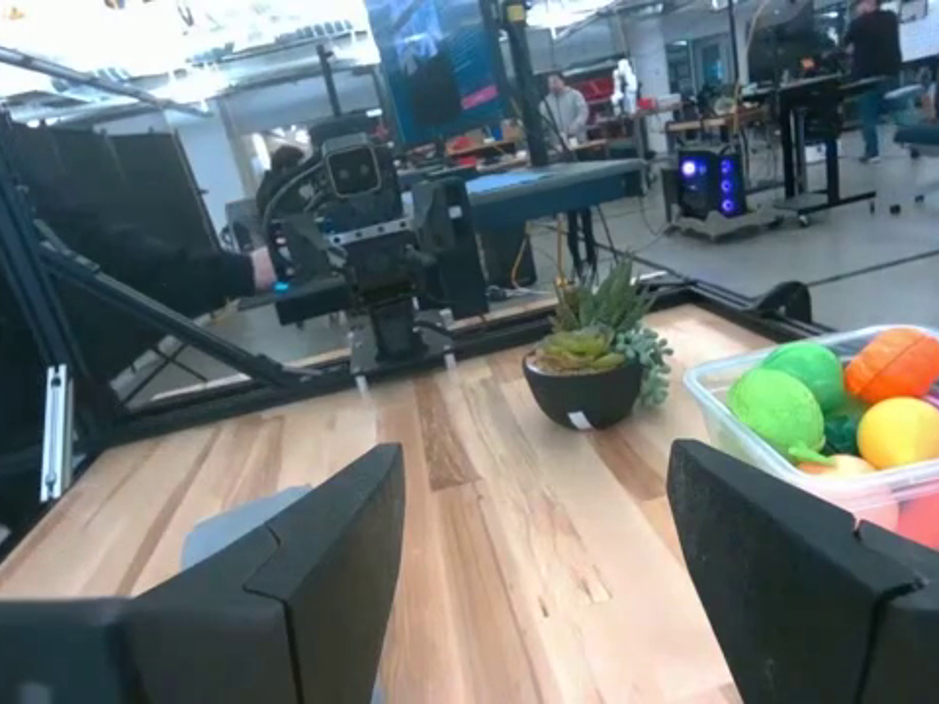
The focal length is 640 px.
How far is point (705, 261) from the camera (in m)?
4.18
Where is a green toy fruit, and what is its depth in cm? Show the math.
Pixel: (773, 403)
Opposite edges: (740, 377), (823, 443)
Span in pixels = sqrt((823 - 740)**2 + (443 - 377)**2) = 106 px
Actual span ~ 6.0 cm
Depth = focal length * actual span / span in pixels = 640 * 6.0 / 106 = 36.2 cm
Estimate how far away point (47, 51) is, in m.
4.17
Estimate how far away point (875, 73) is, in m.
4.16
